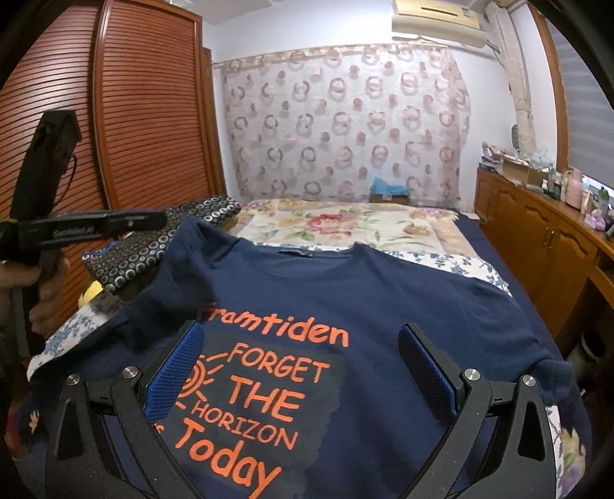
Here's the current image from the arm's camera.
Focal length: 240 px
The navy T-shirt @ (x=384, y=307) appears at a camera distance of 26 centimetres.
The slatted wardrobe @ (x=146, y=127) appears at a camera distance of 77 centimetres.
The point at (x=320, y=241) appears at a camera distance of 105 centimetres.
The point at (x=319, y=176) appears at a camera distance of 209 centimetres.
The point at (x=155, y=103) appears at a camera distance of 78 centimetres.
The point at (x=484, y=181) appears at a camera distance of 154 centimetres.
